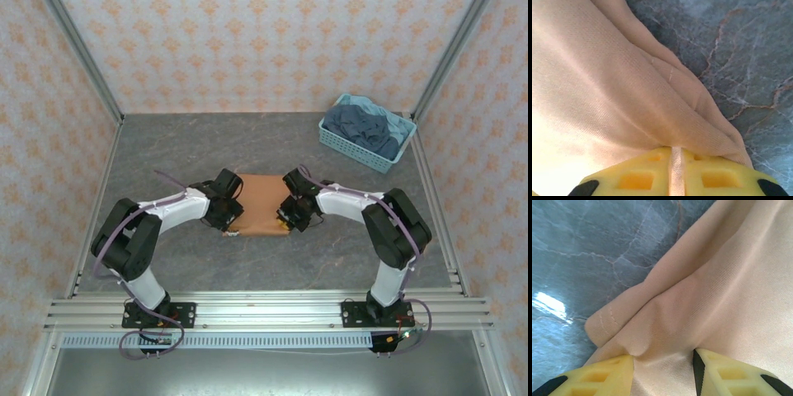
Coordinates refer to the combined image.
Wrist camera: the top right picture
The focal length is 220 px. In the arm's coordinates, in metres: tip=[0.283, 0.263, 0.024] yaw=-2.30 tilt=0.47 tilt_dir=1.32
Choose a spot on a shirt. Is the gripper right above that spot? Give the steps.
Shirt: at (568, 86)
Spot straight below the gripper: (677, 156)
Error right in the picture ≈ -0.038 m
Error up in the picture ≈ 0.034 m
Picture right, in the arm's axes = (cos(yaw), sin(yaw)) = (cos(-2.30), sin(-2.30)) = (-0.666, -0.746)
Picture up, in the arm's axes = (-sin(yaw), cos(yaw)) = (0.746, -0.666)
Move = error right × picture right + error up × picture up = -0.038 × (-0.666, -0.746) + 0.034 × (0.746, -0.666) = (0.051, 0.006) m
Target = tip + move = (0.283, 0.263) + (0.051, 0.006) = (0.334, 0.269) m
Distance to move = √(0.051² + 0.006²) = 0.051 m
Lined up (within 0.02 m)? 0.051 ≥ 0.02, so no
